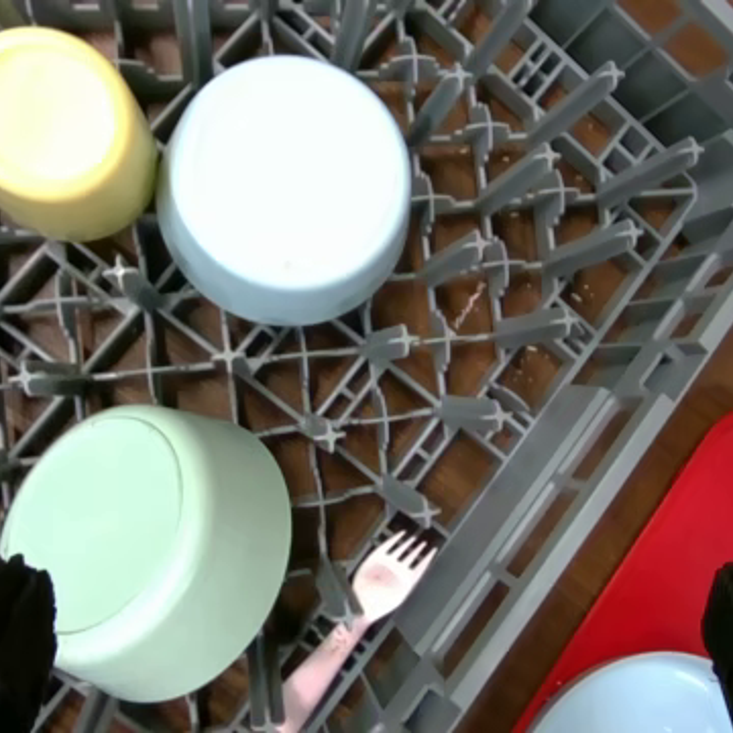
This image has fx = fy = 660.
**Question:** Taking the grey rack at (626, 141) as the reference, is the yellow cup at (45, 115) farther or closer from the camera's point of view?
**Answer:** closer

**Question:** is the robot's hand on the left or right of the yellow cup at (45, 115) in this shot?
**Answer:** right

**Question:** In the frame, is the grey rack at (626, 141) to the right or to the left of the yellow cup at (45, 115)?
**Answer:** right

